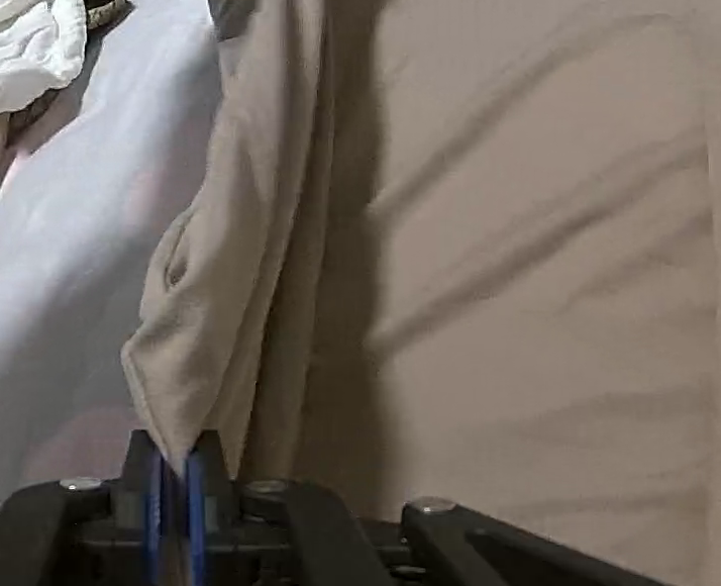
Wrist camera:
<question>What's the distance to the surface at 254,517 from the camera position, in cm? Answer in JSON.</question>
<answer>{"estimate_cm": 10.2}</answer>
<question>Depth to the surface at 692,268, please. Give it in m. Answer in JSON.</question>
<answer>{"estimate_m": 0.199}</answer>
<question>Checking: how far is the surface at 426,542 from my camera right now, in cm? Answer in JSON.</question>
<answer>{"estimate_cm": 8.5}</answer>
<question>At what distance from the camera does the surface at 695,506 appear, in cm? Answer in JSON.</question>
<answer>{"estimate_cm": 16.3}</answer>
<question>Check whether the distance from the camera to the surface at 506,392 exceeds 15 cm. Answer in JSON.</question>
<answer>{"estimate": true}</answer>
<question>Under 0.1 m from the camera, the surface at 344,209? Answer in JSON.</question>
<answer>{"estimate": false}</answer>
